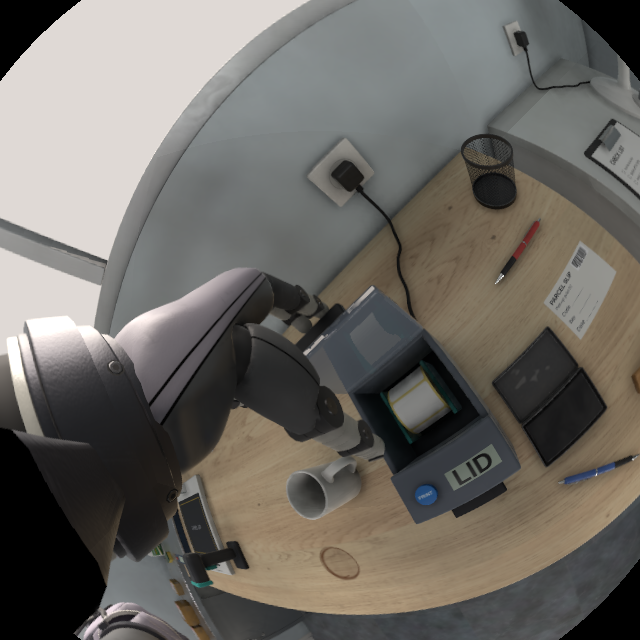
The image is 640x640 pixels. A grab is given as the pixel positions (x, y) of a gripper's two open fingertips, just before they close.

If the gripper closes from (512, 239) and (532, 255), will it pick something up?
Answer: Yes

